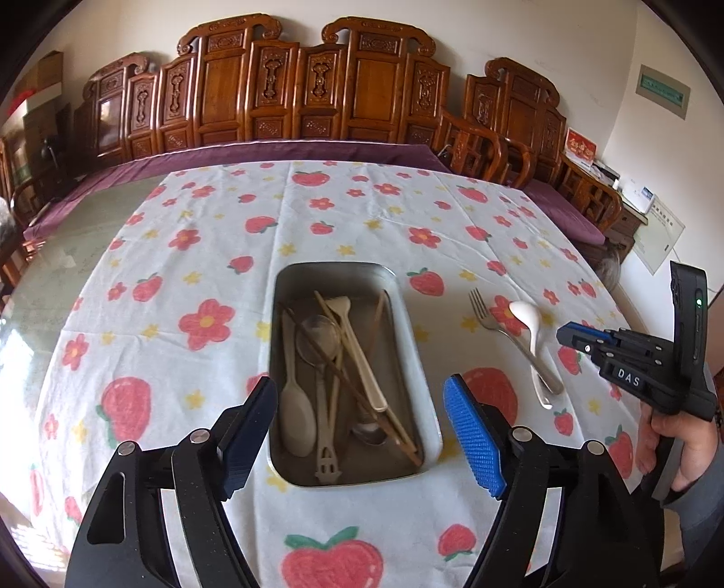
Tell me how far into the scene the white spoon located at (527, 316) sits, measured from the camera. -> ~31.9 centimetres
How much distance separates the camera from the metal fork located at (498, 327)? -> ~32.6 centimetres
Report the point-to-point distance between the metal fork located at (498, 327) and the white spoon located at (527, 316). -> ~4.6 centimetres
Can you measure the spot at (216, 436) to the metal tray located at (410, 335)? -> ~18.8 centimetres
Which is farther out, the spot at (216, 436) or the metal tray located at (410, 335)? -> the metal tray located at (410, 335)
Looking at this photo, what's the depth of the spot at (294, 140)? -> ~103.2 centimetres
